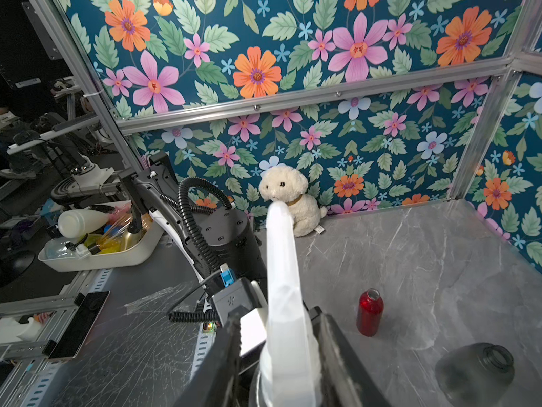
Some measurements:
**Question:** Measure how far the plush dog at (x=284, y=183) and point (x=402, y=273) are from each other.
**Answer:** The estimated distance from point (x=402, y=273) to the plush dog at (x=284, y=183) is 391mm.

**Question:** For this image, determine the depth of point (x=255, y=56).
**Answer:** The distance between the lens and point (x=255, y=56) is 534mm.

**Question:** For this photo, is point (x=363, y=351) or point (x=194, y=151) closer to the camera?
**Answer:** Between point (x=363, y=351) and point (x=194, y=151), the one that comes first in depth is point (x=363, y=351).

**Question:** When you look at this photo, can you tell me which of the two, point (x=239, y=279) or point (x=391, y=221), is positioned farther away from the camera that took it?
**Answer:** Looking at point (x=239, y=279) and point (x=391, y=221), the one further back is point (x=391, y=221).

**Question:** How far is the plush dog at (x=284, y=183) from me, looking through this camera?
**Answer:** The plush dog at (x=284, y=183) sits 675mm from the camera.

